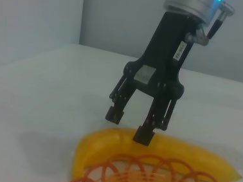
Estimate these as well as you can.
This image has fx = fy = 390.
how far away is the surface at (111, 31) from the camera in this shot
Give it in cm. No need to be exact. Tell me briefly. The surface at (111, 31) has a depth from the camera of 107 cm.
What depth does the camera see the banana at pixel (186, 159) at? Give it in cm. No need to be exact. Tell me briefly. The distance from the camera to the banana at pixel (186, 159) is 48 cm.
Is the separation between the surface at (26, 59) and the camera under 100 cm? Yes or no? Yes.
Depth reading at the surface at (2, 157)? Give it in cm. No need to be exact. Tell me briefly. From the viewpoint of this photo, the surface at (2, 157) is 44 cm away.
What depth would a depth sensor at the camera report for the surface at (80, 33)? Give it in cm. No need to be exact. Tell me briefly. The distance between the lens and the surface at (80, 33) is 109 cm.
